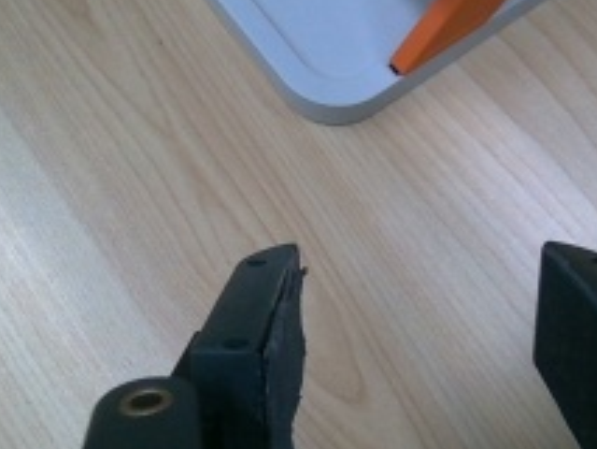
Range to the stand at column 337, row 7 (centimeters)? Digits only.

20.2

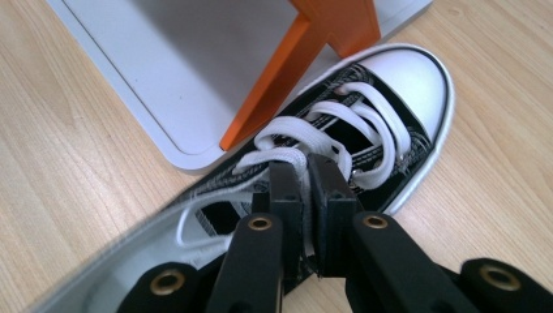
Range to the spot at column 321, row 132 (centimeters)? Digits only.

12.9

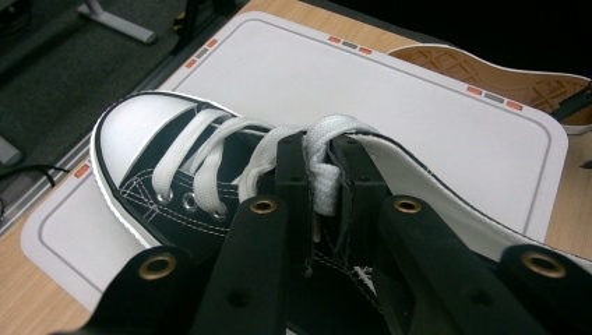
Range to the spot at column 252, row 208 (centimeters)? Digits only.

7.7

